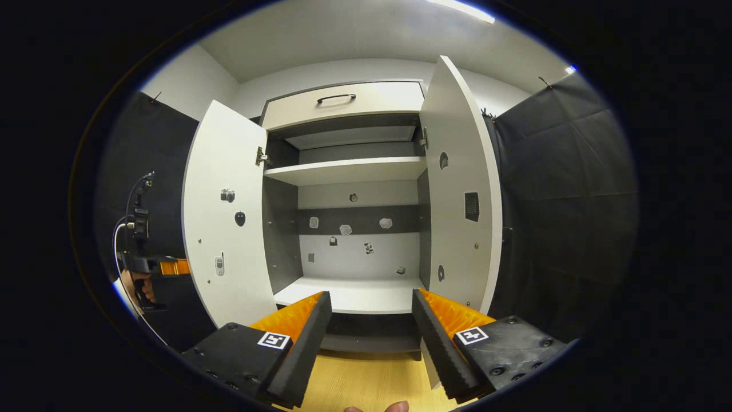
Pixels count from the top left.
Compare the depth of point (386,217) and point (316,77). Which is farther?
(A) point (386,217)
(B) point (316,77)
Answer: B
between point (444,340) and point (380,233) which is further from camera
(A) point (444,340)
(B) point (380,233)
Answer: B
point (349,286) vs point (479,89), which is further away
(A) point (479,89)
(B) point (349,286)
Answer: A
